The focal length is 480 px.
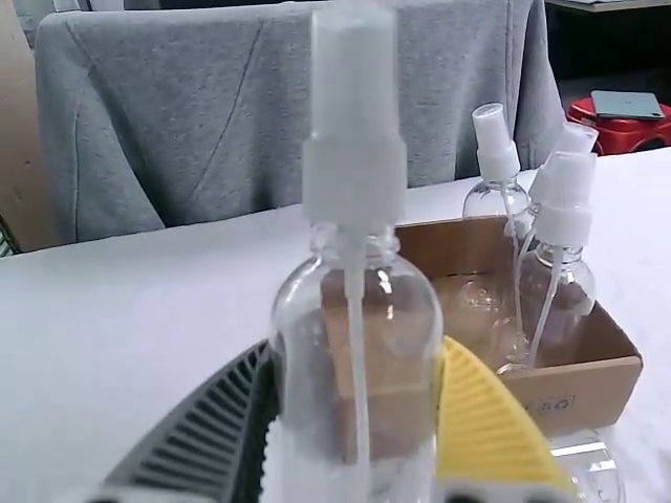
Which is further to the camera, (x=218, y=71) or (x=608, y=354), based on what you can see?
(x=218, y=71)

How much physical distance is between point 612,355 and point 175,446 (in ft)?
0.691

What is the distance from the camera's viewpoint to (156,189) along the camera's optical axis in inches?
13.93

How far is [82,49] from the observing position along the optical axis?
0.292 meters

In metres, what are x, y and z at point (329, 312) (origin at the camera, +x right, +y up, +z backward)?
(0.001, -0.013, -0.093)

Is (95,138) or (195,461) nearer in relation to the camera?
(195,461)

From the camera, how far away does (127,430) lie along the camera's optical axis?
25.1 cm

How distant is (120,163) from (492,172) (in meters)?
0.244

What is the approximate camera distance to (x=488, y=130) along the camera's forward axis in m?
0.229

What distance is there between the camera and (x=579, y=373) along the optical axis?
0.213 metres

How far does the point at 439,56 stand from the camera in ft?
1.152

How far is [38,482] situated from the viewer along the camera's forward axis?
0.750 ft

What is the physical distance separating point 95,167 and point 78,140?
0.020 meters

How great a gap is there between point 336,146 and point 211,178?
0.294m

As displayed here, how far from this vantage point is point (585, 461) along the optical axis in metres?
0.232

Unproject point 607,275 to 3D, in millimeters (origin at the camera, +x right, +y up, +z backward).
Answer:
(193, -19, -329)

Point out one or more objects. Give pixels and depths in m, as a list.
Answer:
- grey cloth (211, 126): 0.338 m

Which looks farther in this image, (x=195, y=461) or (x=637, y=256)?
(x=637, y=256)
